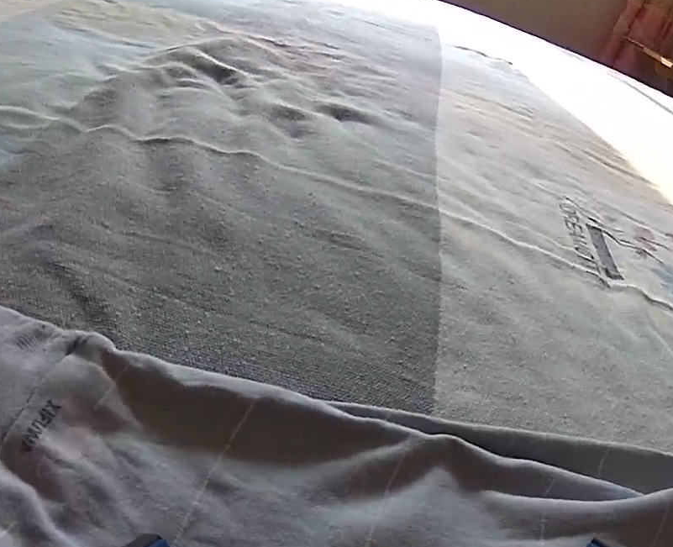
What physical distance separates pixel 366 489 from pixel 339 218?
168mm

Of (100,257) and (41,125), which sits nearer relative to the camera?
(100,257)

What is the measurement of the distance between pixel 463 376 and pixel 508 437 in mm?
40

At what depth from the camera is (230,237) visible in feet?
0.935

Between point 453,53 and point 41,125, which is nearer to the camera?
point 41,125

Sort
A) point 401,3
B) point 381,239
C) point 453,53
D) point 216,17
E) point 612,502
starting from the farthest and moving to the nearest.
1. point 401,3
2. point 453,53
3. point 216,17
4. point 381,239
5. point 612,502

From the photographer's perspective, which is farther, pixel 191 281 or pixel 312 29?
pixel 312 29

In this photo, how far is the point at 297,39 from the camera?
62.7cm

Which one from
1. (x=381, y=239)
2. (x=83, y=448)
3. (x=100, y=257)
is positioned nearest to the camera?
(x=83, y=448)

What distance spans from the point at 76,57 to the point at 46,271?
0.291 m

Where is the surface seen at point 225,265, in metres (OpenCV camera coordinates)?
(-0.048, -0.004, 0.268)

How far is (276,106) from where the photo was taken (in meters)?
0.441

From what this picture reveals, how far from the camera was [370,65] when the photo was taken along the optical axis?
24.15 inches

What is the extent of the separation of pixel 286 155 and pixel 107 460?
242mm

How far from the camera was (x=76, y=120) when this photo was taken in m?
0.358

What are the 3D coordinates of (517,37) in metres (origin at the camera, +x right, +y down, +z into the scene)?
(0.375, -0.523, 1.249)

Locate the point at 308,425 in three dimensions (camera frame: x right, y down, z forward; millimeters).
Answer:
(-9, 49, 197)

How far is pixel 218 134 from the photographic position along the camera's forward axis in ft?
1.238

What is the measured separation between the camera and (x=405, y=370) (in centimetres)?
24.2

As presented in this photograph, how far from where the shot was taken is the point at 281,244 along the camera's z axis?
29.2cm

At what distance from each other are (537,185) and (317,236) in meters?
0.235

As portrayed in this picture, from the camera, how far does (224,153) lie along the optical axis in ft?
1.166

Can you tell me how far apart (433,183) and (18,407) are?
0.963 feet
